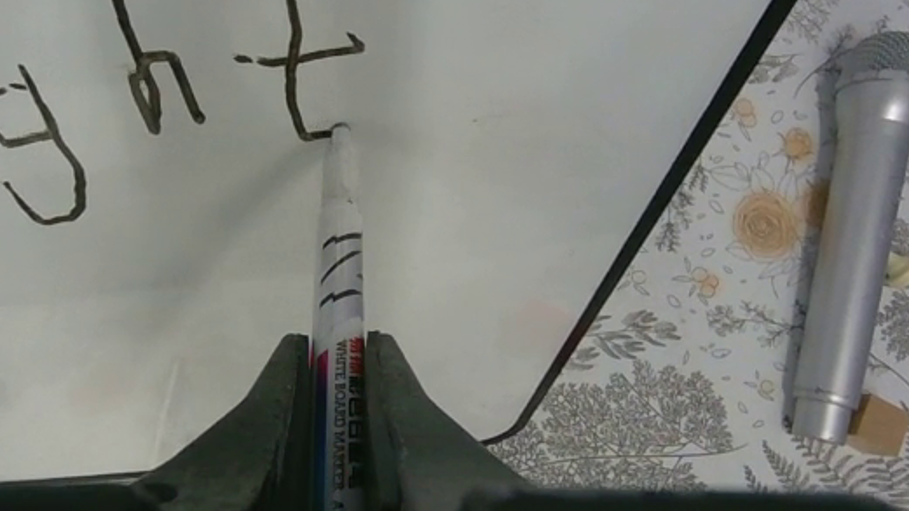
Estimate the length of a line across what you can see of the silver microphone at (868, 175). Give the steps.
Actual size ≈ 23.2 cm
Opposite edges: (833, 443), (888, 32)
Apparent size = √((888 − 833)² + (443 − 32)²) = 415 px
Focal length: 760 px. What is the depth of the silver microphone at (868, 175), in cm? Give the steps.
Distance = focal length × actual size / apparent size = 760 × 23.2 / 415 = 42.5 cm
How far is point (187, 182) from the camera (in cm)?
19.6
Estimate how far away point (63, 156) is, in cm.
18.3
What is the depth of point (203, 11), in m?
0.15
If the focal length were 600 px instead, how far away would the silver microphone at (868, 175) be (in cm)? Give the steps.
Distance = focal length × actual size / apparent size = 600 × 23.2 / 415 = 33.5 cm
